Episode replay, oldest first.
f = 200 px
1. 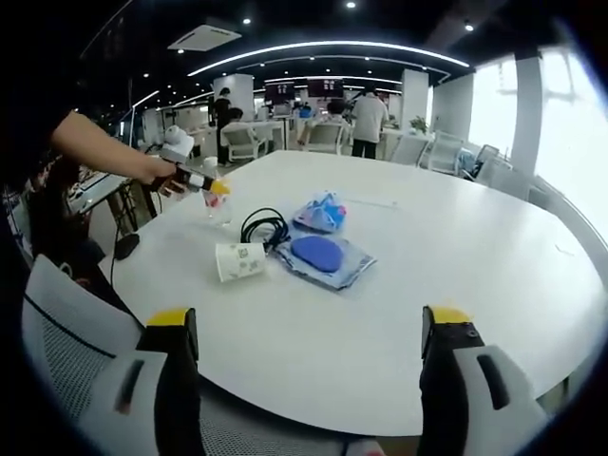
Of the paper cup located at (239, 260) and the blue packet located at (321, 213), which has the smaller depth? the paper cup
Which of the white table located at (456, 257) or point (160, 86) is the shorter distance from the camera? the white table located at (456, 257)
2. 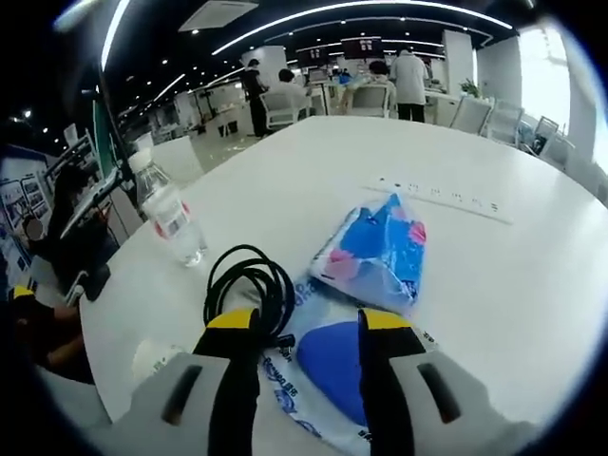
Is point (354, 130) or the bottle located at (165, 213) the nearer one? the bottle located at (165, 213)
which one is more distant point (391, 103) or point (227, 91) point (227, 91)
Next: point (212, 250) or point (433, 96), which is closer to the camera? point (212, 250)
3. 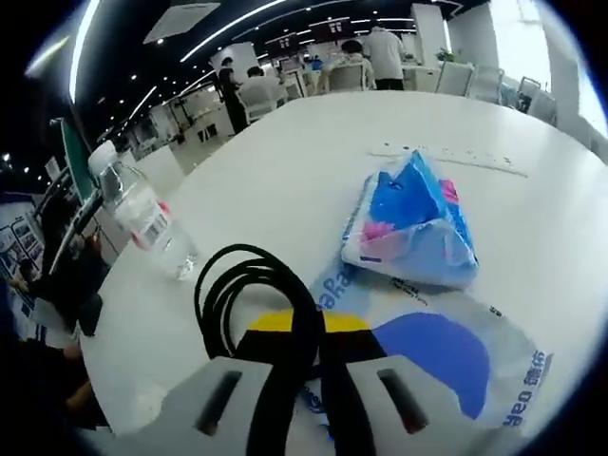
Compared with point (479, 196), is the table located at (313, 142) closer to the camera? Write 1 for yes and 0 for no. 0
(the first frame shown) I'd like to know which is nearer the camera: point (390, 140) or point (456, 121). point (390, 140)
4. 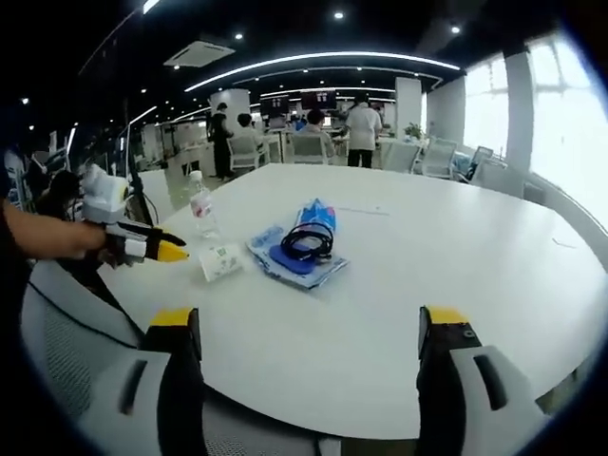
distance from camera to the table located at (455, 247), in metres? about 0.41 meters
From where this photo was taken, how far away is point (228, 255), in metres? about 0.35 meters
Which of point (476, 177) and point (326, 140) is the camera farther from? point (326, 140)
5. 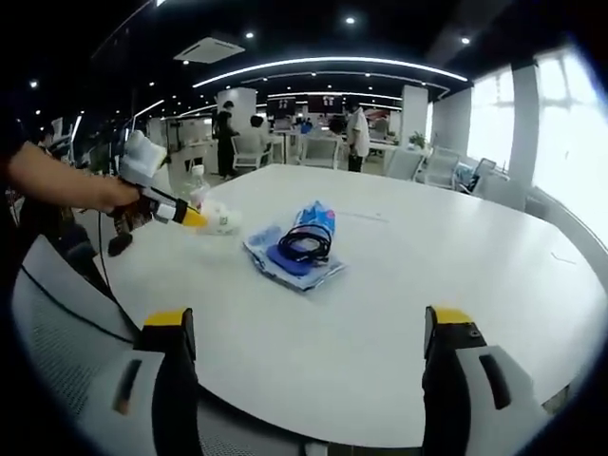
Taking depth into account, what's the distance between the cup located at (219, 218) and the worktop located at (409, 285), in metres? about 0.38 meters
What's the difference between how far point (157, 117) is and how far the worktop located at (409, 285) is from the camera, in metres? about 4.14 meters
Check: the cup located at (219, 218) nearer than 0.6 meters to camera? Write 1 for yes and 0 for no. 1
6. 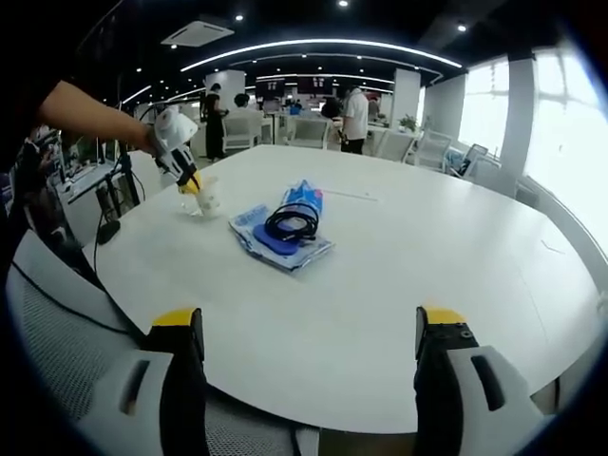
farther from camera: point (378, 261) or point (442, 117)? point (442, 117)
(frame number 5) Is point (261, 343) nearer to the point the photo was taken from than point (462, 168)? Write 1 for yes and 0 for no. 1
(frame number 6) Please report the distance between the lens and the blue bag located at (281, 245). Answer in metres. about 0.37 meters
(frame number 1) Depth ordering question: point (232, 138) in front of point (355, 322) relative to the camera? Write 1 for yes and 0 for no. 0
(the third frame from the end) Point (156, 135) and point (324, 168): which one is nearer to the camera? point (324, 168)
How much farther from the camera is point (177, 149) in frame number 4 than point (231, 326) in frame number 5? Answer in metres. 4.81 meters
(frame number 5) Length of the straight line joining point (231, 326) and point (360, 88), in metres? about 6.77 meters
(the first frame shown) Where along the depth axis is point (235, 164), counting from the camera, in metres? about 3.56 meters
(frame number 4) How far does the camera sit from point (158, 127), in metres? about 4.56 meters
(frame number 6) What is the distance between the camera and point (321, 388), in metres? about 0.17 meters
